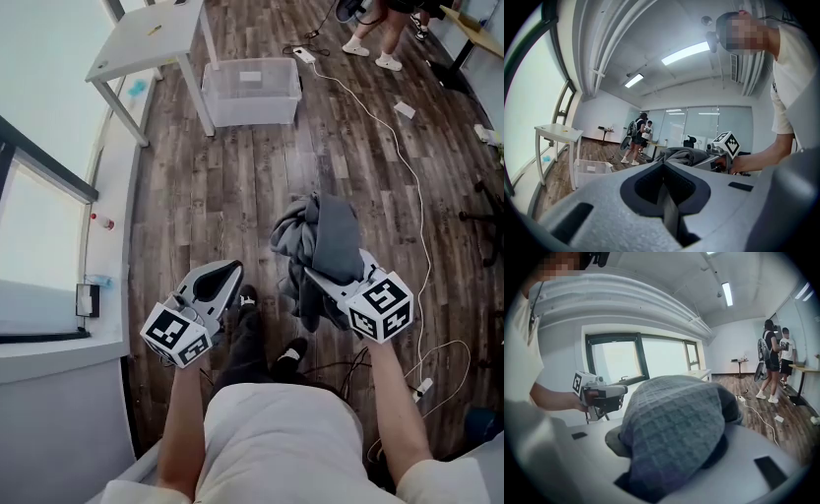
From where the picture was taken, the spot at <722, 346> is about 9.7 feet away.
Between the spot at <710, 331> and the spot at <709, 346>, the distance is 4.2 feet.
Measured point to point, the spot at <722, 346> and the spot at <729, 387> are 7.3 feet apart.
The distance separating the spot at <714, 321> and the spot at <641, 347> is roughly 13.3 feet.
